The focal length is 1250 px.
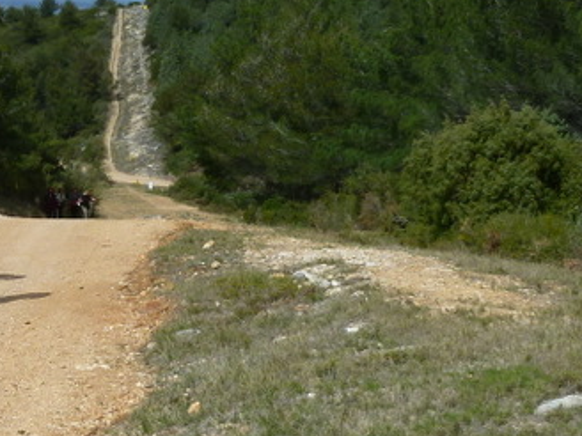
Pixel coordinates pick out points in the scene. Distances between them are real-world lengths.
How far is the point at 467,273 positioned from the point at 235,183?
3460cm

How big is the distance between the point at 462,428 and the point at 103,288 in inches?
341

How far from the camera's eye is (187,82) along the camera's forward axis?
69.4 meters

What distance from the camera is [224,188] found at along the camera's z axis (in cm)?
4914

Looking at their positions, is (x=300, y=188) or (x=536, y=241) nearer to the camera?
(x=536, y=241)

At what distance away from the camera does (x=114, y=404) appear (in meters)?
8.72

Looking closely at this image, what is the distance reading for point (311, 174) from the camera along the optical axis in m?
42.5

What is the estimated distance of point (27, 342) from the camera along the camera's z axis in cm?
1106

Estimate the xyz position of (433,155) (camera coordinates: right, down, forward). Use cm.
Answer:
(282, -127, 2651)

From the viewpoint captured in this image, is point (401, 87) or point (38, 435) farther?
point (401, 87)

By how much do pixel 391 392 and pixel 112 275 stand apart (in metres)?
8.89

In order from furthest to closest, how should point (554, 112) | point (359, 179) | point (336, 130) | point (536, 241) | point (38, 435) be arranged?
point (336, 130)
point (359, 179)
point (554, 112)
point (536, 241)
point (38, 435)

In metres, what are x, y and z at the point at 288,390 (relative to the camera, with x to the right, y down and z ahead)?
(-0.03, 1.10, 8.09)

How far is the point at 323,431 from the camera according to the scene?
273 inches

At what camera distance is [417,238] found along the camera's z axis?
26272 mm

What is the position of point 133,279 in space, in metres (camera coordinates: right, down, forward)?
(-1.95, 0.76, 15.54)

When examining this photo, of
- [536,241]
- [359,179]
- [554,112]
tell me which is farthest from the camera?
[359,179]

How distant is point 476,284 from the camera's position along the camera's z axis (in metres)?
12.7

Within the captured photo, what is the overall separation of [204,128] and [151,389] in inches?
1472

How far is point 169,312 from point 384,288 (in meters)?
2.12

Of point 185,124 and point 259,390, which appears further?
point 185,124

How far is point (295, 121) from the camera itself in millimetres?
44402

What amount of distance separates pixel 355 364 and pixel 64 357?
2970mm
